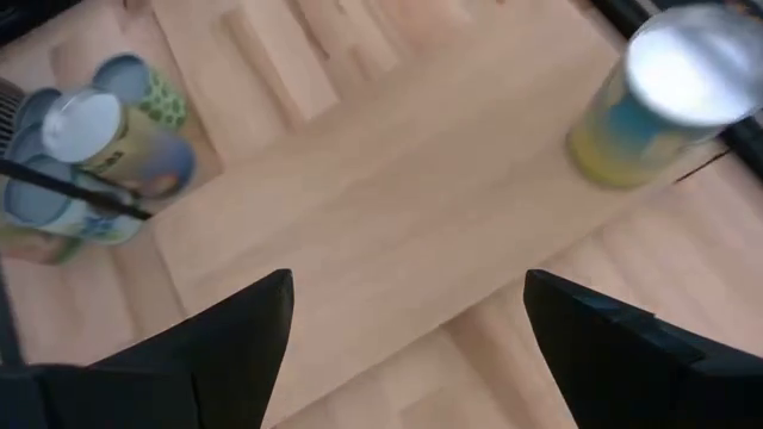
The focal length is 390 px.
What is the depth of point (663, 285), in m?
0.297
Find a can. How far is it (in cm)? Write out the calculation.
Pixel: (682, 88)
Edges: (633, 38), (699, 141)
Size in the image = sqrt((699 - 633)^2 + (141 - 38)^2) = 122 px
True size ≈ 6.4 cm
Depth = focal length * true size / size in the image = 390 * 6.4 / 122 = 20.5 cm
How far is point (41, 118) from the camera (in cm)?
38.6
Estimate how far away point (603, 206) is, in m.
0.277
